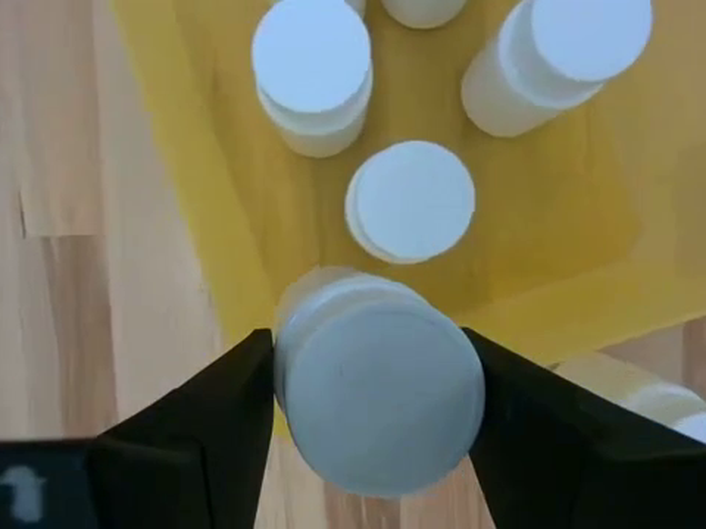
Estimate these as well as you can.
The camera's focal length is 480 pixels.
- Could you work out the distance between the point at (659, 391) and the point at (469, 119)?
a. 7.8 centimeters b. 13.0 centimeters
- b
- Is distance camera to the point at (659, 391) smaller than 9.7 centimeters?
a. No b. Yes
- a
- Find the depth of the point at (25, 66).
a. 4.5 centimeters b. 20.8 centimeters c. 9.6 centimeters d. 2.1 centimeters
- b
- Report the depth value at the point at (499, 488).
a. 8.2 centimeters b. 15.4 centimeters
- a
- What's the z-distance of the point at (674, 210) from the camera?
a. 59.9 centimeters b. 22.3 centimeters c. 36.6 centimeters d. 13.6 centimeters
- b
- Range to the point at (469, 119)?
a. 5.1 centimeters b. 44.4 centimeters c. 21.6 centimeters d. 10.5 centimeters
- c
